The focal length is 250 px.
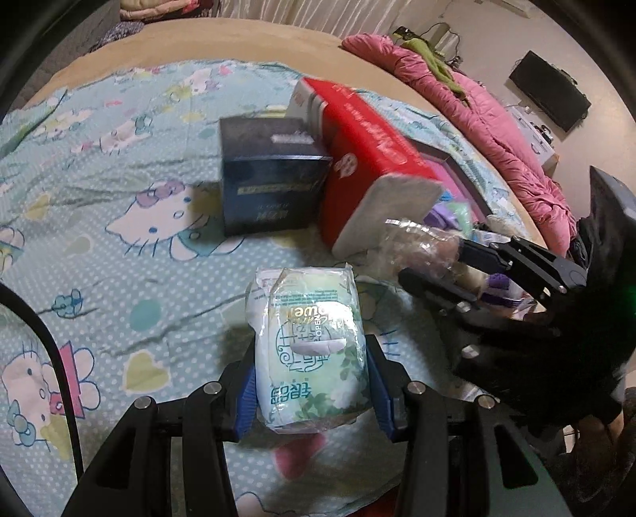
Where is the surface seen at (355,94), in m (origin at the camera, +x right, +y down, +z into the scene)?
(0.042, -0.195, 0.202)

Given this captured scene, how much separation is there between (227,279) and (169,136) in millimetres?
190

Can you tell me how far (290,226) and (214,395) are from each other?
0.493ft

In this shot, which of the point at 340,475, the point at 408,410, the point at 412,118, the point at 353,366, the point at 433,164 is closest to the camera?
the point at 408,410

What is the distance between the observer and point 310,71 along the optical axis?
0.408 metres

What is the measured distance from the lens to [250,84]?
303 mm

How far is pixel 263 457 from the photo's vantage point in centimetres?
11.1

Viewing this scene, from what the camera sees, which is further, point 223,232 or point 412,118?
point 412,118

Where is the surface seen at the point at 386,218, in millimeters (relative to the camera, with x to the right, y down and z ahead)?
(51, -43, 167)

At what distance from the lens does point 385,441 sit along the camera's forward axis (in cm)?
13.9

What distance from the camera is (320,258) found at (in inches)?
7.60

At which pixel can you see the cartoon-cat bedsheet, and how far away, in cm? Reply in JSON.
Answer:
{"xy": [119, 223], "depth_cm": 14.2}

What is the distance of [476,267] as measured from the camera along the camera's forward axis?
0.499ft

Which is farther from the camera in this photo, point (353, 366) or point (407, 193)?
point (407, 193)

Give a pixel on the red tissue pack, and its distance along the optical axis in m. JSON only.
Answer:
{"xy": [370, 159], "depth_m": 0.136}

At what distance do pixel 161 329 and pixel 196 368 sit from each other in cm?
3.2

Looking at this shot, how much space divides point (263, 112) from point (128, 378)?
0.333 meters

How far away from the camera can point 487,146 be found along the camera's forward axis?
22.83 inches

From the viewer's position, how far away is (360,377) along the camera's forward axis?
9.8cm
